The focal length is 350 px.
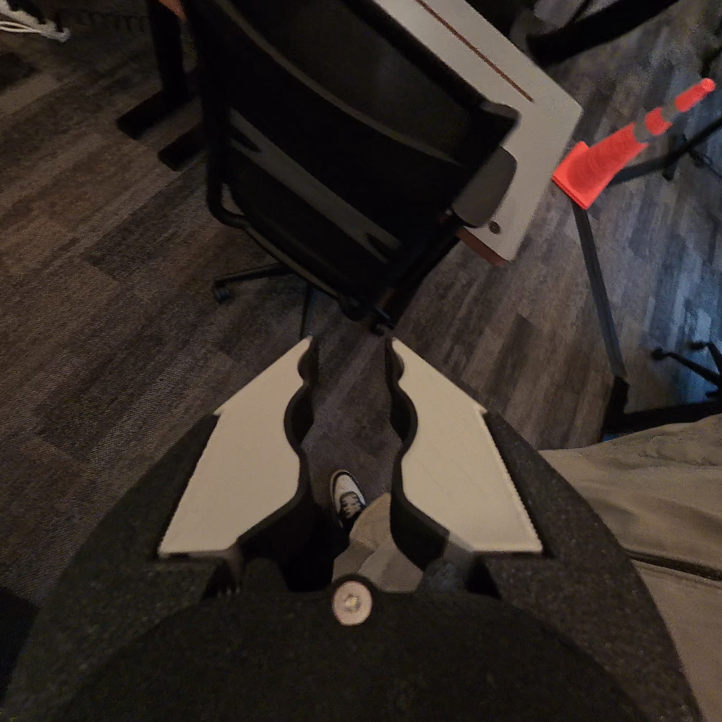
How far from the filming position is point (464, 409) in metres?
0.10

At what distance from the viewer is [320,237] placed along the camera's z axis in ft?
2.67

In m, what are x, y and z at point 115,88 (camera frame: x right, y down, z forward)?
(-0.953, -1.057, 1.407)

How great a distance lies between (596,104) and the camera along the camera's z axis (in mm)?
2644

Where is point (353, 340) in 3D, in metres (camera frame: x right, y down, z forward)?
(-0.028, -0.080, 1.431)

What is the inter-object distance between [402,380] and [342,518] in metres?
1.07

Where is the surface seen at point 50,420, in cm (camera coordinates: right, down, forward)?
(-91.1, 17.8, 102.0)

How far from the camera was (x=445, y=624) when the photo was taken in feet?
0.16

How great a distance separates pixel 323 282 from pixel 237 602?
3.060 ft

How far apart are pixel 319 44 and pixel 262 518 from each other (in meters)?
0.48

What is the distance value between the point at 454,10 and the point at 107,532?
4.892 feet

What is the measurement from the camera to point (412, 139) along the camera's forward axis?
0.39 m

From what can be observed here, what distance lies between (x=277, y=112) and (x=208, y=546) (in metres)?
0.66

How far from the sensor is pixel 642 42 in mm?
3228

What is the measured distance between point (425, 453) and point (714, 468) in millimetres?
285

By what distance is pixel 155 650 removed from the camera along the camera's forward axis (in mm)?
45

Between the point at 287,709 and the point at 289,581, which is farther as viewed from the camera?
the point at 289,581

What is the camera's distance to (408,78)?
0.36 metres

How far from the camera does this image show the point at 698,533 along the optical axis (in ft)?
0.68

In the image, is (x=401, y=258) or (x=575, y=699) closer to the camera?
(x=575, y=699)
